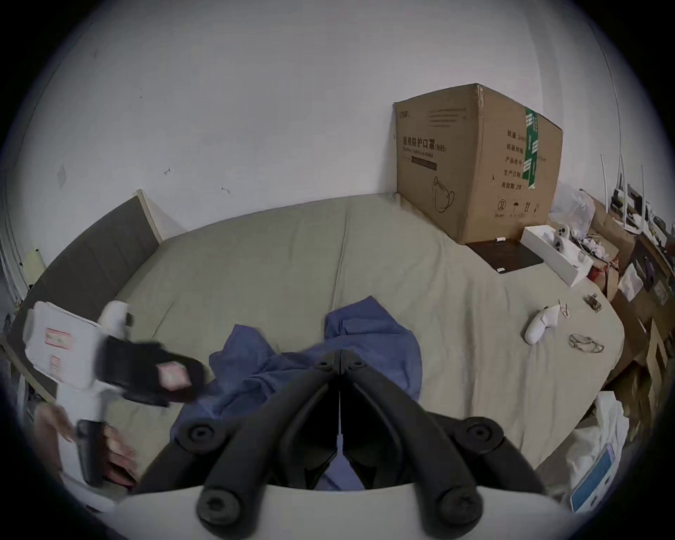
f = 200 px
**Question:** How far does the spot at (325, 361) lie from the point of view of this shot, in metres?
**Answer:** Roughly 0.096 m

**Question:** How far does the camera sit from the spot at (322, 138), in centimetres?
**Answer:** Roughly 83.2 cm

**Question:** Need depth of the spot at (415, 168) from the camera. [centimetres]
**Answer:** Roughly 75.9 cm

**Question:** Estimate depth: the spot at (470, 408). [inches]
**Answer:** Roughly 8.2 in

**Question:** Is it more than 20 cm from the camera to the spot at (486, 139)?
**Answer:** Yes

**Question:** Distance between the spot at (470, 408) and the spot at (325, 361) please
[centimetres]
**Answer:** Roughly 28.7 cm

